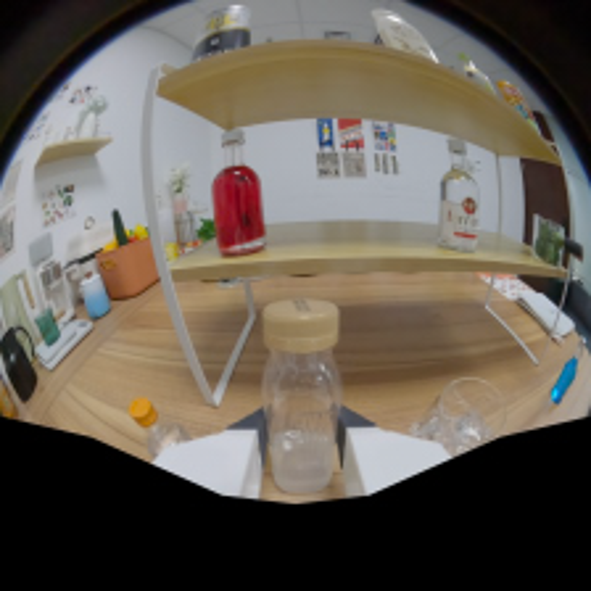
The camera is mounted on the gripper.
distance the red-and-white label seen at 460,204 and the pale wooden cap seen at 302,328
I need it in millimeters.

157

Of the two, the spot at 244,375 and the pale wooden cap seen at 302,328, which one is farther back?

spot at 244,375

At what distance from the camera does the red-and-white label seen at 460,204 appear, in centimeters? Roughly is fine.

13

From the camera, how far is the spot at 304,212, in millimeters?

1863

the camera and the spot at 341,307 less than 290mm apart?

no

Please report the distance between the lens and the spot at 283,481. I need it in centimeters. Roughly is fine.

11

